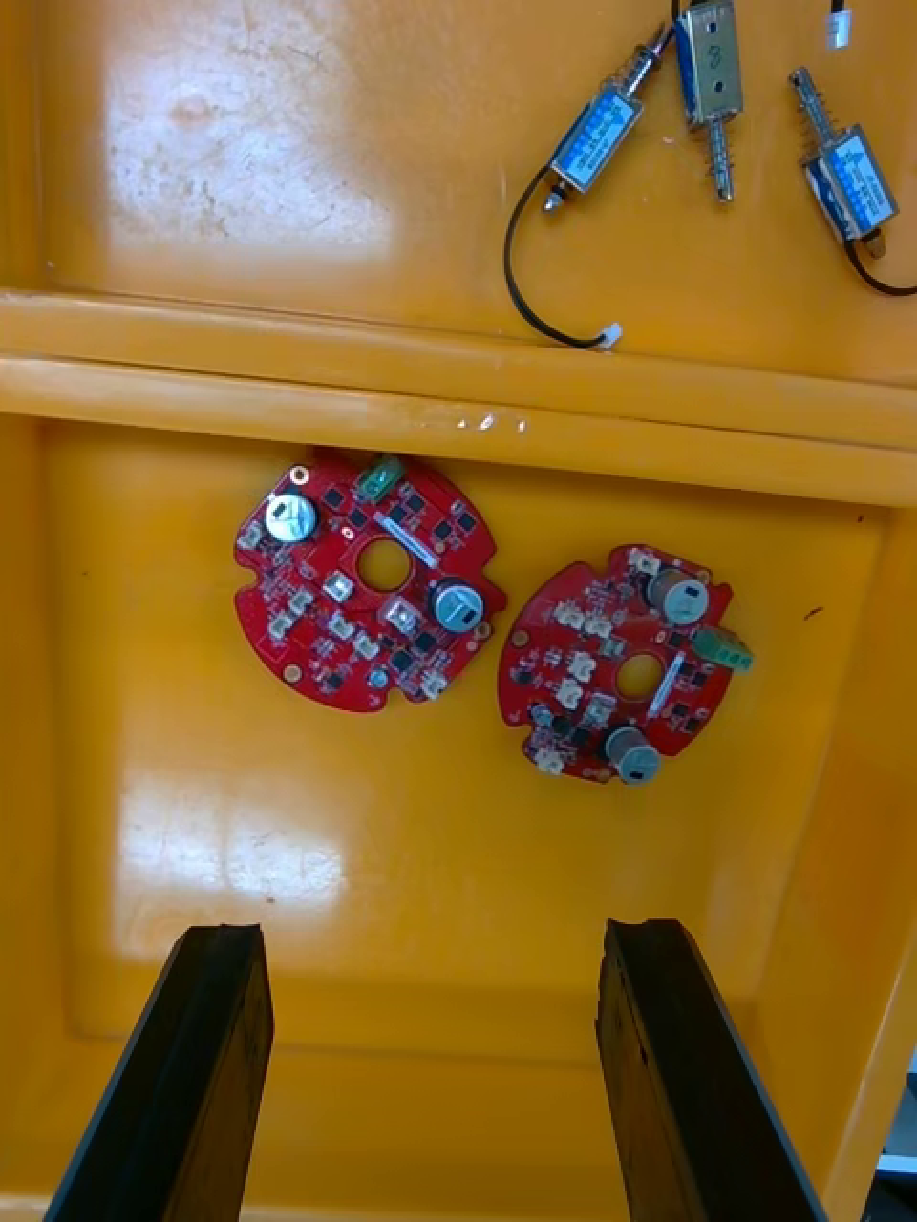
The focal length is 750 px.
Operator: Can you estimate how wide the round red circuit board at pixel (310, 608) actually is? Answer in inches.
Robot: 3.6 in
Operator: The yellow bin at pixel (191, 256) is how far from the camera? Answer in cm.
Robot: 24.2 cm
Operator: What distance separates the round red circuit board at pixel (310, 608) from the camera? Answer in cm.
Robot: 26.1 cm
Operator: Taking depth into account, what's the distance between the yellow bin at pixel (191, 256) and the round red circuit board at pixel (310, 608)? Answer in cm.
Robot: 12.1 cm
